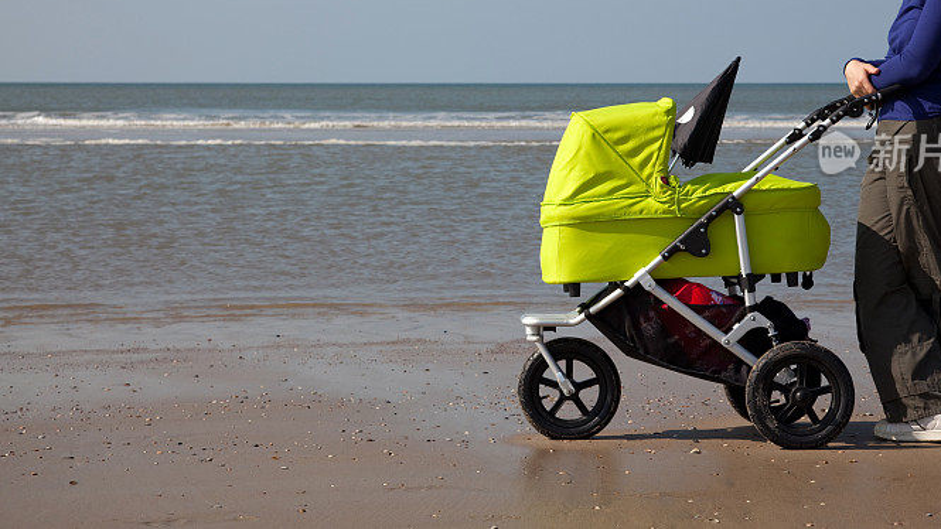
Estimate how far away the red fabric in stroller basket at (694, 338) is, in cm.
393.8
